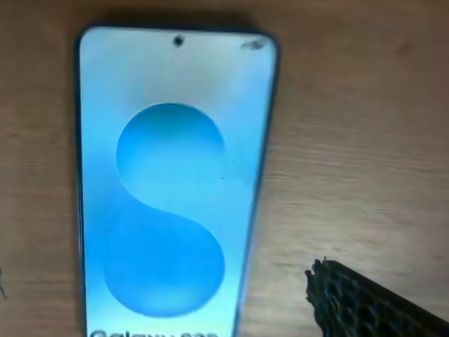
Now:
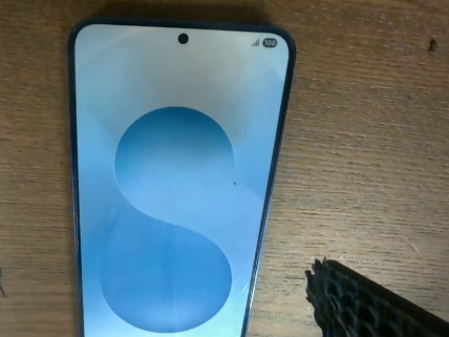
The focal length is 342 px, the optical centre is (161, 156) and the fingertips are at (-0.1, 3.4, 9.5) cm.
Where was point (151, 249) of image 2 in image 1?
[150, 237]
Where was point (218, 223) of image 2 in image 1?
[212, 212]
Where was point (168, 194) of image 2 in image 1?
[165, 185]
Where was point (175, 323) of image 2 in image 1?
[172, 308]
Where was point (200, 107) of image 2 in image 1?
[194, 103]
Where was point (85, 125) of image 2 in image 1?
[89, 121]
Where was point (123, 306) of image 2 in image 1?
[123, 291]
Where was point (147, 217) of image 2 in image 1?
[146, 207]
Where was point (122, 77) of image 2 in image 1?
[122, 76]
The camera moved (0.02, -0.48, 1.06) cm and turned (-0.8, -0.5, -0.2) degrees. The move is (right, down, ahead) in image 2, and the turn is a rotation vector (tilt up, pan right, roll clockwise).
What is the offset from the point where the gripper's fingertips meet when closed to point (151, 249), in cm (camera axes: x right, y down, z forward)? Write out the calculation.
Same point in image 1: (150, 237)
Lens distortion: small
With the camera's turn undone = (150, 237) rotated by (0.8, 0.5, 0.2) degrees = (153, 232)
Shift in y = 232 − 249 = -17 px
Pixels from centre = 232 − 156 = 76 px
Depth = (focal length × move down − pixels from centre × move ahead) / shift = (342 × (-0.48) − 76 × 1.06) / (-17) = (-164.16 − 80.56) / (-17) = -244.72 / (-17) = 14.4 cm
Right of the camera = (x − centre x) × depth / focal length = (151 − 161) × 14.4 / 342 = -0.4 cm
Down from the camera = (y − centre y) × depth / focal length = (249 − 156) × 14.4 / 342 = 3.9 cm
From the fingertips = (right, down, depth) − fingertips = (-0.4, 3.9, 14.4) − (-0.1, 3.4, 9.5) = (-0.3, 0.5, 4.9) cm
Between the fingers? no
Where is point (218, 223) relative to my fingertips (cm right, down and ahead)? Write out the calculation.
Same point in image 1: (212, 212)
Lens distortion: small
With the camera's turn undone = (212, 212) rotated by (0.8, 0.5, 0.2) degrees = (215, 207)
Shift in y = 207 − 223 = -16 px
Pixels from centre = 207 − 156 = 51 px
Depth = (focal length × move down − pixels from centre × move ahead) / shift = (342 × (-0.48) − 51 × 1.06) / (-16) = (-164.16 − 54.06) / (-16) = -218.22 / (-16) = 13.6 cm
Right of the camera = (x − centre x) × depth / focal length = (218 − 161) × 13.6 / 342 = 2.3 cm
Down from the camera = (y − centre y) × depth / focal length = (223 − 156) × 13.6 / 342 = 2.7 cm
From the fingertips = (right, down, depth) − fingertips = (2.3, 2.7, 13.6) − (-0.1, 3.4, 9.5) = (2.4, -0.7, 4.1) cm
Between the fingers? no
